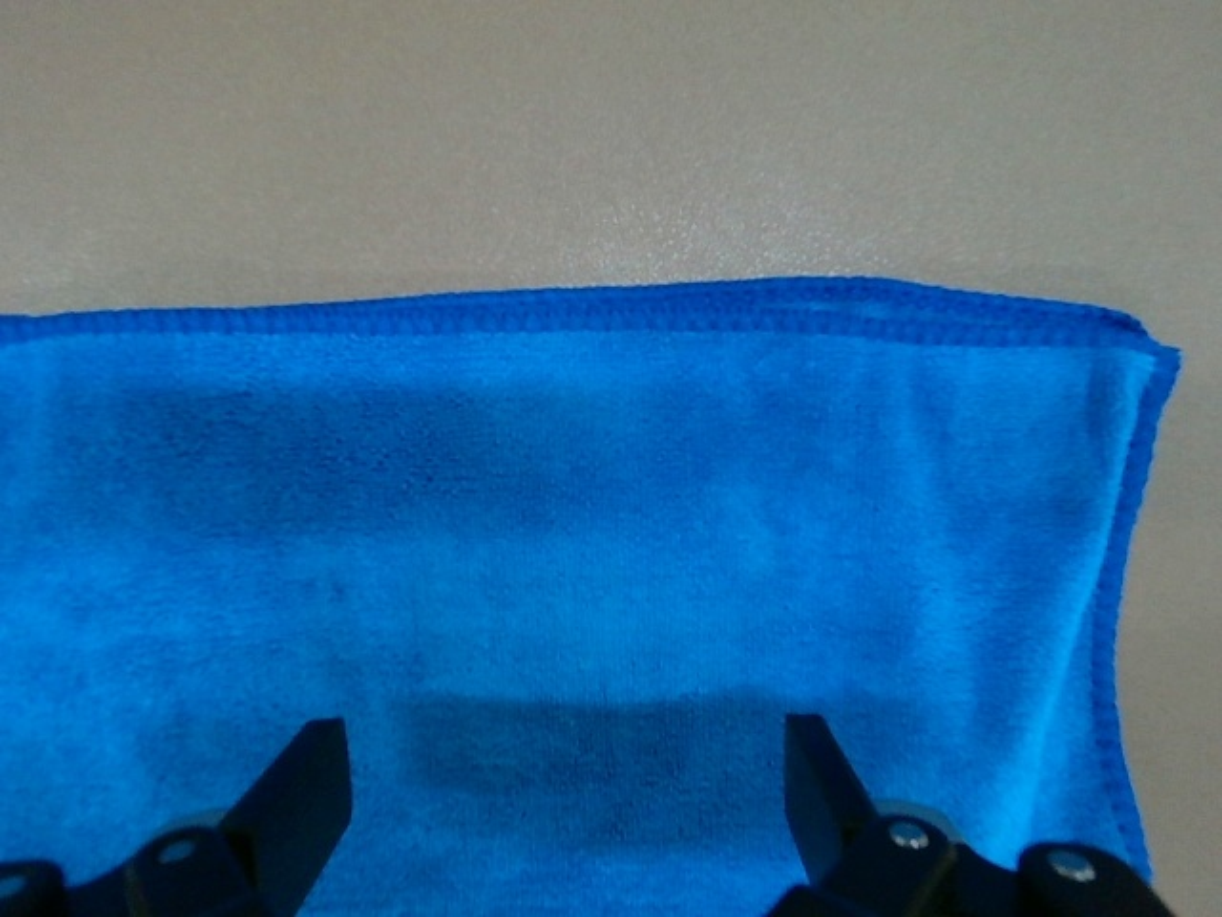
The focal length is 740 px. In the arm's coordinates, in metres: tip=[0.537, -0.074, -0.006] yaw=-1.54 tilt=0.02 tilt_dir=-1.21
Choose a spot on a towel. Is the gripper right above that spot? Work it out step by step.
Towel: at (558, 539)
Where the gripper would land: (567, 730)
Error right in the image ≈ -0.001 m
Error up in the image ≈ 0.044 m
Image right, in the arm's axes = (cos(yaw), sin(yaw)) = (cos(-1.54), sin(-1.54)) = (0.031, -1.000)
Image up, in the arm's axes = (-sin(yaw), cos(yaw)) = (1.000, 0.031)
Move = error right × image right + error up × image up = -0.001 × (0.031, -1.000) + 0.044 × (1.000, 0.031) = (0.044, 0.002) m
New position = tip + move = (0.537, -0.074) + (0.044, 0.002) = (0.581, -0.072) m
Distance to move = √(0.044² + 0.002²) = 0.044 m
Lined up (within 0.02 m)? 0.044 ≥ 0.02, so no
